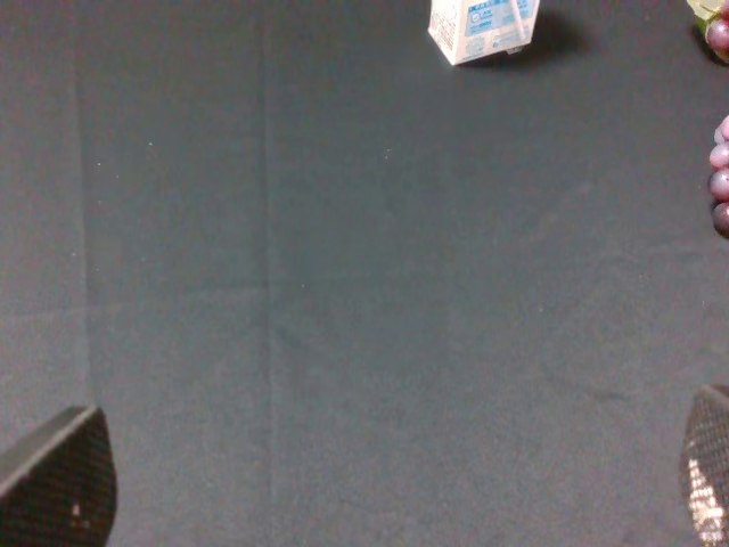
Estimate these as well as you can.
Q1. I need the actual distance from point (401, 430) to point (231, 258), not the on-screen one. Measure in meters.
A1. About 0.146 m.

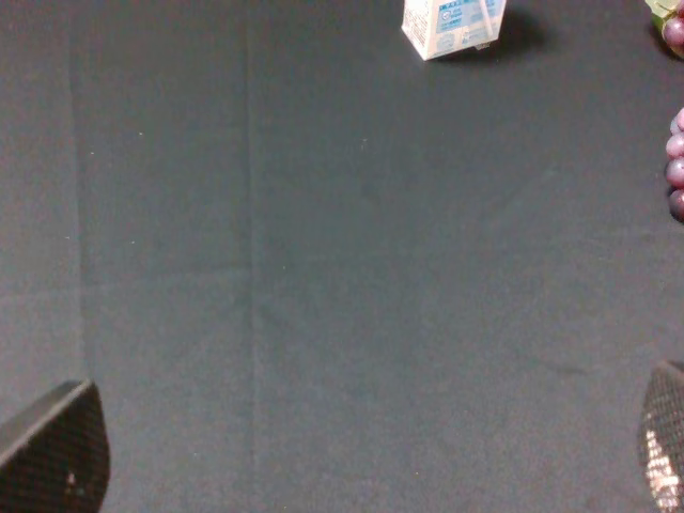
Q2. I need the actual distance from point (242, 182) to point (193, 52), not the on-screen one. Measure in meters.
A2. About 0.132 m.

